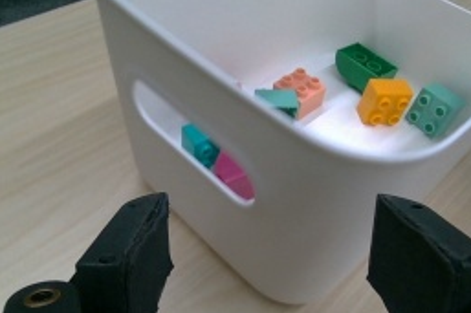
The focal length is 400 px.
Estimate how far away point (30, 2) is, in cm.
150.4
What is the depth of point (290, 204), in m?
0.158
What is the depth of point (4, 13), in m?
1.450
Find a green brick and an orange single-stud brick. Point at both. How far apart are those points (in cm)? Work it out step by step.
Green brick: pixel (360, 64), depth ≈ 34.3 cm
Orange single-stud brick: pixel (387, 94), depth ≈ 31.0 cm
Offset in the image plane ≈ 3.6 cm
Depth offset = 34.3 - 31.0 = 3.3 cm
Total distance = √(offset in the image plane² + depth offset²) = √(3.6² + 3.3²) = 4.9 cm
